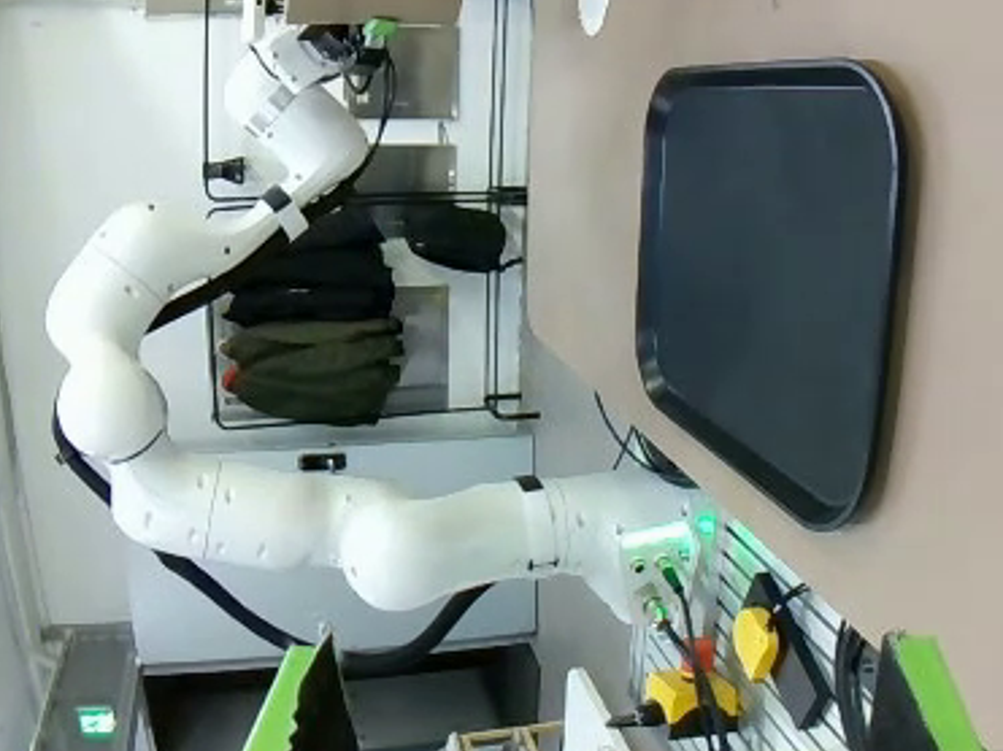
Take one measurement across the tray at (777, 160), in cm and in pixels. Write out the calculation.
Physical size ≈ 26.5 cm
Opposite edges: (759, 487), (780, 63)
Apparent size = √((780 - 759)² + (487 - 63)²) = 425 px
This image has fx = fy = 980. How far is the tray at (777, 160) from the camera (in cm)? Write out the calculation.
Depth = focal length · physical size / apparent size = 980 · 26.5 / 425 = 61.1 cm
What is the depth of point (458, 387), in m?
4.619
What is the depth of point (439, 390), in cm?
460.1
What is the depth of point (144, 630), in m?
4.366
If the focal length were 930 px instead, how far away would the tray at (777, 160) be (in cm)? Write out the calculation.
Depth = focal length · physical size / apparent size = 930 · 26.5 / 425 = 58.0 cm
